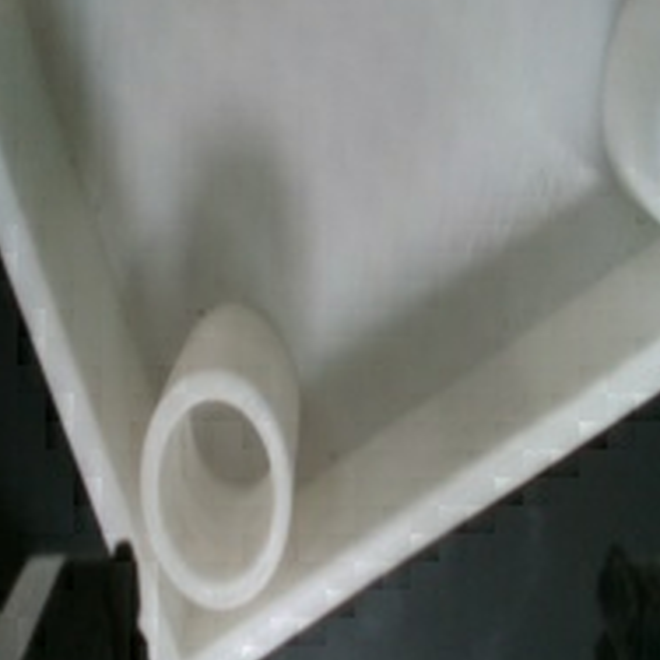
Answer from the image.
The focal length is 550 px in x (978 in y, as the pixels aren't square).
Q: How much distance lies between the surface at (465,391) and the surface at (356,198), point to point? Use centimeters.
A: 3.9 centimetres
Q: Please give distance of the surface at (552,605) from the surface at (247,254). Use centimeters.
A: 10.3 centimetres
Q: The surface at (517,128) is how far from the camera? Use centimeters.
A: 13.2 centimetres
